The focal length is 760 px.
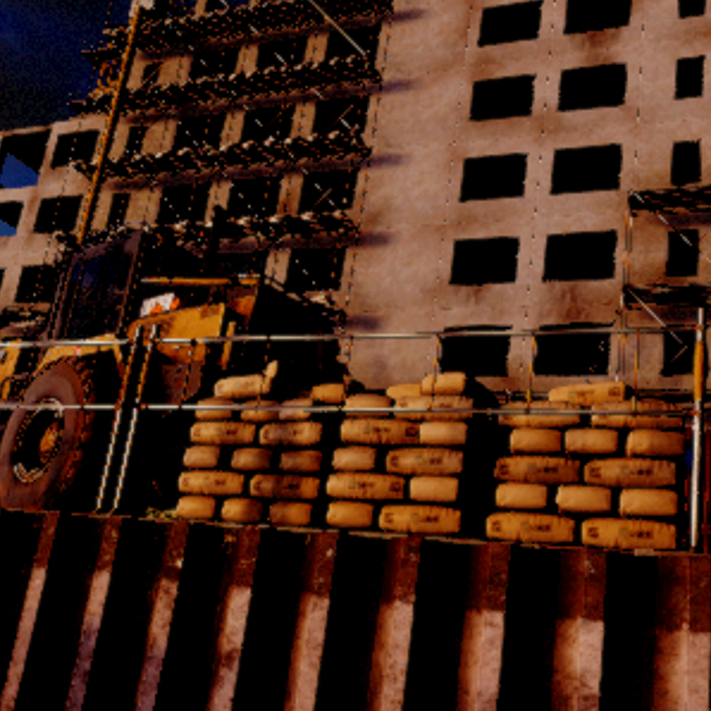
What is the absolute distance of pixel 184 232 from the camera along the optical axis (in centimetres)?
3739

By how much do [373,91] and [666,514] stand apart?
36.2 meters

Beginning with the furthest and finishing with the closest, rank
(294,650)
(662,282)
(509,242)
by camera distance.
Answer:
(509,242) → (662,282) → (294,650)

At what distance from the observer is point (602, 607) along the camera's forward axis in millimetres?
3522

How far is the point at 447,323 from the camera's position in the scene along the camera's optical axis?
31.9 m

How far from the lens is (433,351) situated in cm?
3168

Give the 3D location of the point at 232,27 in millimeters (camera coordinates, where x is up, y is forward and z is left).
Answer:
(16640, 42731, 5974)

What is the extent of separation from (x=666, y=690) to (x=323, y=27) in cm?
4181

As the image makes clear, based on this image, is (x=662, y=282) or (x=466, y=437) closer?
(x=466, y=437)

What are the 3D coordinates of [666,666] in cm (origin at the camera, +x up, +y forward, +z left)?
(-150, 337, -149)

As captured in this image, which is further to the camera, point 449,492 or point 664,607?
point 449,492

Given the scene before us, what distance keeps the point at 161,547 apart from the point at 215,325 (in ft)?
12.7

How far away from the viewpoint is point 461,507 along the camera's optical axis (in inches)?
203

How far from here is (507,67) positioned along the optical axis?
116 feet

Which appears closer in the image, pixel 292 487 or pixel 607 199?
pixel 292 487

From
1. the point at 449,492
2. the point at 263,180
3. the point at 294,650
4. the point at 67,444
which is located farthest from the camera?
the point at 263,180

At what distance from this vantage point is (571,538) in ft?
15.6

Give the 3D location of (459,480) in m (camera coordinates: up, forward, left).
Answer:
(-0.86, 5.11, -0.72)

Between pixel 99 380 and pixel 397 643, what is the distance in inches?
214

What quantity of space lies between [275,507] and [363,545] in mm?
1626

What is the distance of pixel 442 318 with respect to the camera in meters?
32.1

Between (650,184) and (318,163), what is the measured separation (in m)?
15.6

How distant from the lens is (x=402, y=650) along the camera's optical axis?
3.87 m
